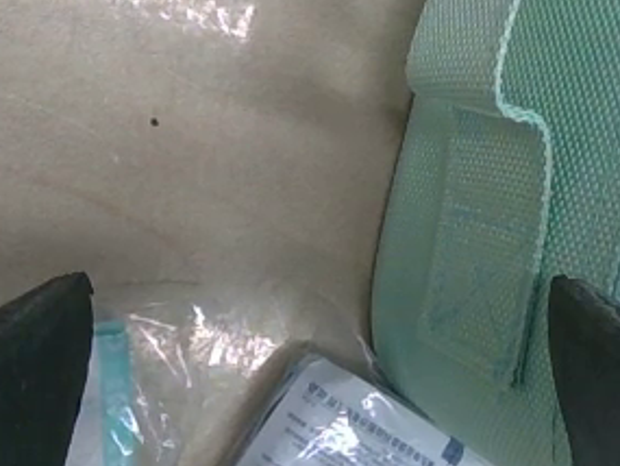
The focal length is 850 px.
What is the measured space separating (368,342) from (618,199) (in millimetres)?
89

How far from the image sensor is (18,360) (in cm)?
12.0

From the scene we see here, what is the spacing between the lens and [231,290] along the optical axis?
200 millimetres

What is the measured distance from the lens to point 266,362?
207 millimetres

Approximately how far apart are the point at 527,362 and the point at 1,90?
0.379 feet

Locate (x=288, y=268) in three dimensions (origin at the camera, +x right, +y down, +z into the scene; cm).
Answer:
(-0.5, 0.8, 20.5)

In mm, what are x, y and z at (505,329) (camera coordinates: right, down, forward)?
(38, 19, 164)

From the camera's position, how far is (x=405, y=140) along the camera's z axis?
0.206 metres

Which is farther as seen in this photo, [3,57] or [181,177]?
[181,177]

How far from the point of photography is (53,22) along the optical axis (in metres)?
0.172

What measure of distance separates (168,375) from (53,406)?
0.063 meters

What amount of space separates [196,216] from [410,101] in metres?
0.061

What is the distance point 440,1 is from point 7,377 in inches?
4.20

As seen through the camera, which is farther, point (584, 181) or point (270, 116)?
point (270, 116)

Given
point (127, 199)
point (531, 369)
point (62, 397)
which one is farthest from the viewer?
point (127, 199)

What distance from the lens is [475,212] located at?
0.173m

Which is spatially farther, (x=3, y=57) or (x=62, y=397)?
(x=3, y=57)

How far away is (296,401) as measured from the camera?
203 mm

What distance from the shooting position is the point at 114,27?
17.7 centimetres

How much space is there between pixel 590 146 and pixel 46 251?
0.365 feet

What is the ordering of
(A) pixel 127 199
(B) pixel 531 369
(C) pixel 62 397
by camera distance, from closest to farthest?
(C) pixel 62 397, (B) pixel 531 369, (A) pixel 127 199

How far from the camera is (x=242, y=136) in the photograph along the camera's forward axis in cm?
19.4

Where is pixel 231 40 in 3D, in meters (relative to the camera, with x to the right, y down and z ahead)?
(-0.017, -0.043, 0.188)
